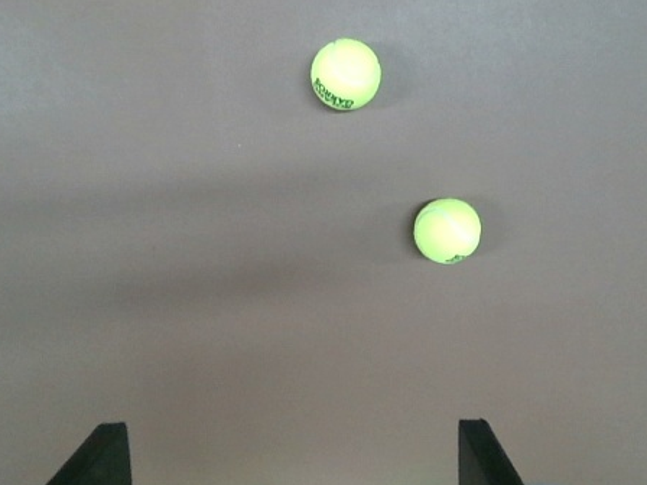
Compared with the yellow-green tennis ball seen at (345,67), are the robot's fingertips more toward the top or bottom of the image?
Bottom
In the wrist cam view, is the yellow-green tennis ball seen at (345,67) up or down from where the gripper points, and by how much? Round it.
17 cm up
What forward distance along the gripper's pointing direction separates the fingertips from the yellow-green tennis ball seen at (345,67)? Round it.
38 cm
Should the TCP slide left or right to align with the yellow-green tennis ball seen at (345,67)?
Right
